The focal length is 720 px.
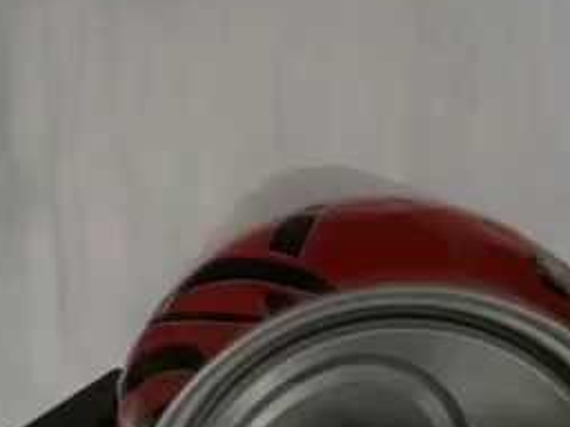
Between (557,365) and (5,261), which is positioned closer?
(557,365)

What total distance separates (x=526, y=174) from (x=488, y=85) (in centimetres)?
2.9

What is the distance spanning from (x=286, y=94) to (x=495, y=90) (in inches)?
2.46

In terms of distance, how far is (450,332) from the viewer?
0.073 metres

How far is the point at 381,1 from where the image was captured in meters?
0.220

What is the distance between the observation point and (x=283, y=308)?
3.01 inches

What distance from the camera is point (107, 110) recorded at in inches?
8.48

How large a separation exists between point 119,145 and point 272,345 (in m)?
0.154

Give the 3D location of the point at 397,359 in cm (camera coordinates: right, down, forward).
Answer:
(1.1, 1.5, 7.3)

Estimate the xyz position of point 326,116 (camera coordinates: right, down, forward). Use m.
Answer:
(0.012, -0.028, 0.217)

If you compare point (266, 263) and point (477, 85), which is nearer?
point (266, 263)

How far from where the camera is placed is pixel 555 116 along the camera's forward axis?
0.720 feet

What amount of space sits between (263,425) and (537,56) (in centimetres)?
18.0

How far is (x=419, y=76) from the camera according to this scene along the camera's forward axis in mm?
219

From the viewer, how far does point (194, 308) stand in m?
0.081

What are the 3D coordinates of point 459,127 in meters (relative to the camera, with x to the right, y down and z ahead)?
(0.052, -0.025, 0.218)

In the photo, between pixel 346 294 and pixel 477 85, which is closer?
pixel 346 294

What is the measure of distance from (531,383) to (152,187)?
0.519 feet

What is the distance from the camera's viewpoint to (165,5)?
0.715 feet

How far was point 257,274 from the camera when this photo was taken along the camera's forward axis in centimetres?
8.1

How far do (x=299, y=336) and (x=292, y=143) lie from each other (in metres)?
0.147
